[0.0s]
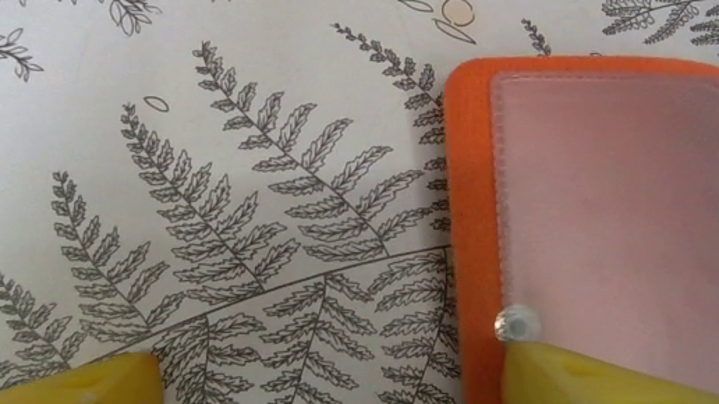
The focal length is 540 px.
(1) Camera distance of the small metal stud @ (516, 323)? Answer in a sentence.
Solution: The picture puts the small metal stud @ (516, 323) at a depth of 9.9 cm.
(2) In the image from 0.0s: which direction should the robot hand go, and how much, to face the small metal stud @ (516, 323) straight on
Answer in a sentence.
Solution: The in-plane displacement between the gripper axis and the small metal stud @ (516, 323) amounts to 3.4 cm to the right and 0.4 cm up.
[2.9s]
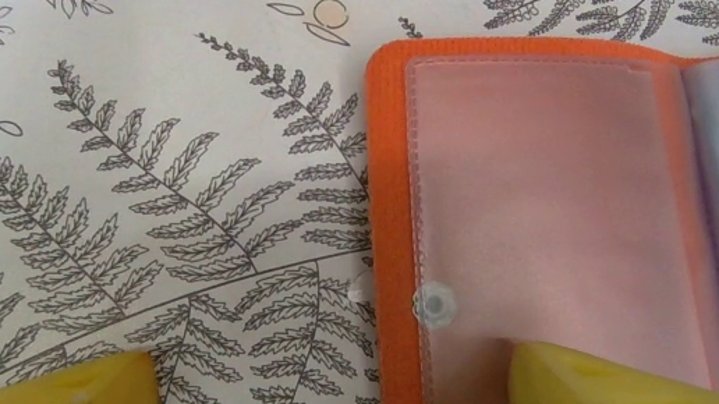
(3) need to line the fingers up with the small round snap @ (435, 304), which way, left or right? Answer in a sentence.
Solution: From the hand's current position, the small round snap @ (435, 304) is to the right.
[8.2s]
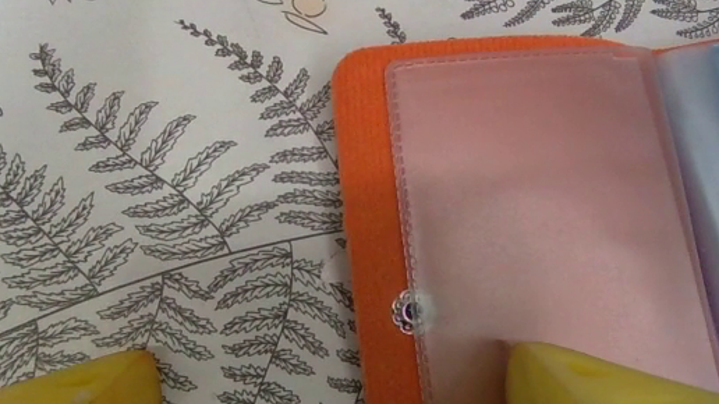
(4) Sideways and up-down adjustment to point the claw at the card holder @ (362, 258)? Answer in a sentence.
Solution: Lining the jaws up with the card holder @ (362, 258) requires a translation of 0.6 cm to the right and 1.3 cm up.
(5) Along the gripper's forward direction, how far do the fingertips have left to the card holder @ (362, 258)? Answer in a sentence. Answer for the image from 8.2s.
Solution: Moving straight along its axis, the tool tip reaches the level of the card holder @ (362, 258) after 1.5 cm.
